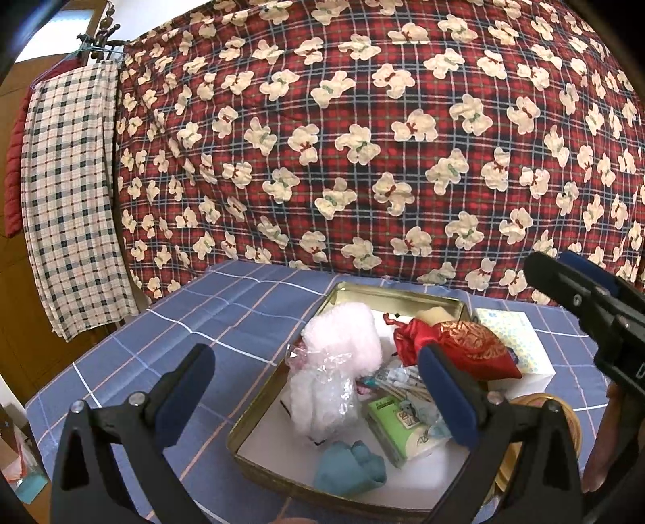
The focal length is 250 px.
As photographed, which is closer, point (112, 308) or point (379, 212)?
point (379, 212)

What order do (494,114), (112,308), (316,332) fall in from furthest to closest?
(112,308)
(494,114)
(316,332)

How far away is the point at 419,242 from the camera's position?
1.349 feet

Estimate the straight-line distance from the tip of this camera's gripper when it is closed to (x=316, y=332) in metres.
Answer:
0.09

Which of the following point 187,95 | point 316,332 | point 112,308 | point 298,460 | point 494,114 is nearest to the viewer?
point 298,460

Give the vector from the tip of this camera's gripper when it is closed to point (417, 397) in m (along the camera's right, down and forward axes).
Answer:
(0.084, 0.065, 0.042)

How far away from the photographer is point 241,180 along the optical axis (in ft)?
1.53

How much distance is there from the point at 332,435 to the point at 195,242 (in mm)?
619

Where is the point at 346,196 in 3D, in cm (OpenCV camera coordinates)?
(5.5, -14.2, 42.0)

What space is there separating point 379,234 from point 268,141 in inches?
10.80

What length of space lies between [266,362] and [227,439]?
13.6 centimetres

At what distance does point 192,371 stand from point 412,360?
0.491 ft

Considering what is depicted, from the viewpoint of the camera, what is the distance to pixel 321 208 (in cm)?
44.1

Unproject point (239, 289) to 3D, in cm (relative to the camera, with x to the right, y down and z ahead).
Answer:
(-14.2, 2.5, 44.8)

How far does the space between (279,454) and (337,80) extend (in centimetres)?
52.0

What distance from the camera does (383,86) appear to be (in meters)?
0.31

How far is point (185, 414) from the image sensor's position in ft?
0.23

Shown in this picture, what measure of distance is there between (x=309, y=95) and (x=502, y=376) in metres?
0.48

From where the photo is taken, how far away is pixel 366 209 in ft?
1.38

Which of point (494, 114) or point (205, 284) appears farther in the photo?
point (205, 284)

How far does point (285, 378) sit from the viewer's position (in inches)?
9.29

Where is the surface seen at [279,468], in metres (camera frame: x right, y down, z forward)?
(-0.029, 0.155, 0.152)

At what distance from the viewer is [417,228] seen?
40.2 cm

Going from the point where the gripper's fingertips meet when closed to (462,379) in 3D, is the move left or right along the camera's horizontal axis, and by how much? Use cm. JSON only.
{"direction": "right", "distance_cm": 5.3}

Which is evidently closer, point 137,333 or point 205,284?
point 137,333

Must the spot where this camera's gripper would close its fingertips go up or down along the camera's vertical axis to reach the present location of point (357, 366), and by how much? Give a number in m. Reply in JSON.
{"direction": "down", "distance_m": 0.042}

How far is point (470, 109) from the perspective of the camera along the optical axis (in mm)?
273
